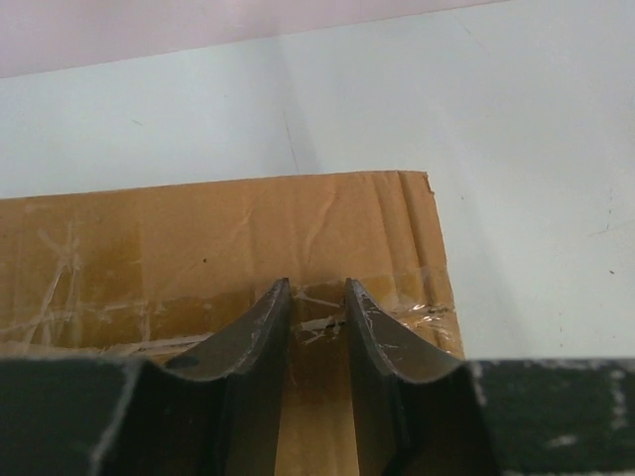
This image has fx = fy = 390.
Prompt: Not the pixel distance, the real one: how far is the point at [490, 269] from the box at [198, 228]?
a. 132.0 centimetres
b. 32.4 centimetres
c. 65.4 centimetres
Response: b

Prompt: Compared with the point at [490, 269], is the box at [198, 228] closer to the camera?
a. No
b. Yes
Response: b

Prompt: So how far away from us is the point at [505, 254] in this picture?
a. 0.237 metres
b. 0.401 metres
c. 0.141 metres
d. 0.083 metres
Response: b

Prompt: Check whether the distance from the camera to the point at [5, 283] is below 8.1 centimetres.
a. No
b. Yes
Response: a

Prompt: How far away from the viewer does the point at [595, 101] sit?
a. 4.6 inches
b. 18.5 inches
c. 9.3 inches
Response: b

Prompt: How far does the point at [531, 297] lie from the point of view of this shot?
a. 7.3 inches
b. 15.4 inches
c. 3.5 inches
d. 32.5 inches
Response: b

